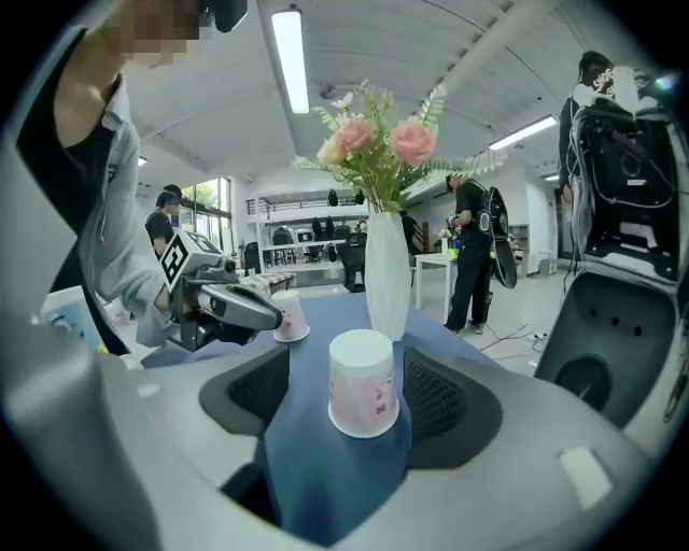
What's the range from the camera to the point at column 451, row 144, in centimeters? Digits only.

247.6

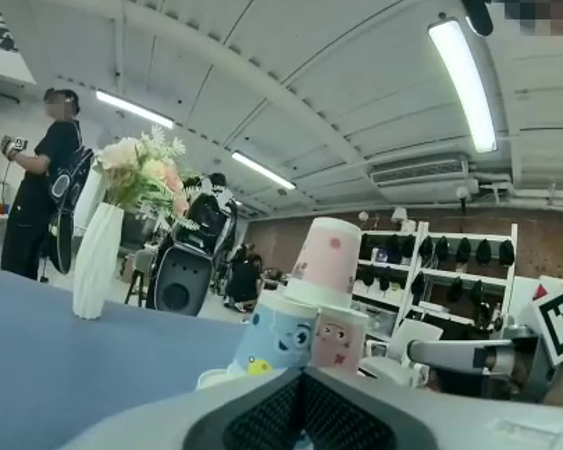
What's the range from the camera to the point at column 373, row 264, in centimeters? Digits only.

250.1

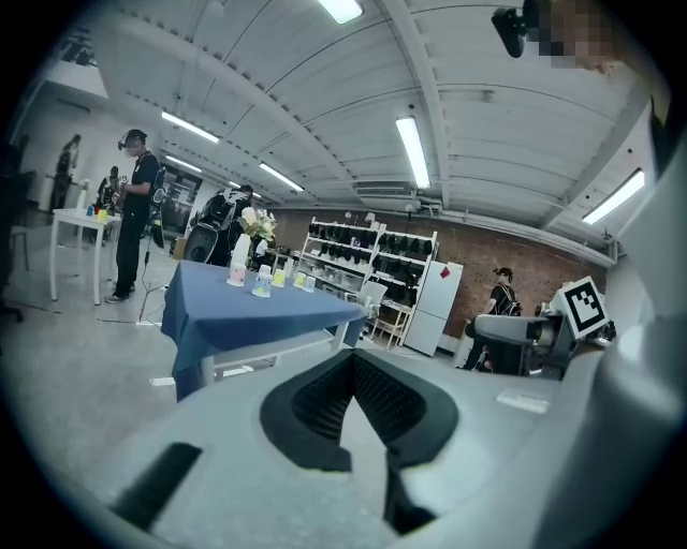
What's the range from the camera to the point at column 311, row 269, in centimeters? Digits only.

381.2

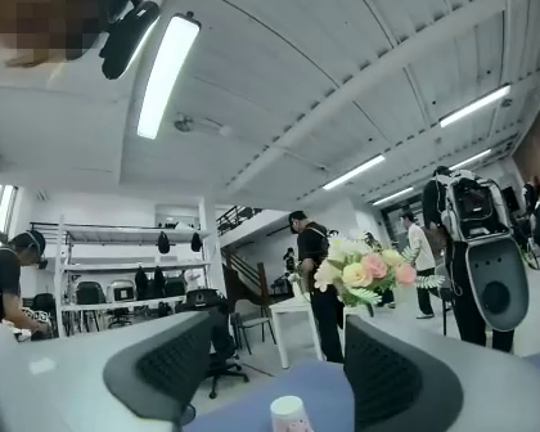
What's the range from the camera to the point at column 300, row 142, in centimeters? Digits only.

282.9

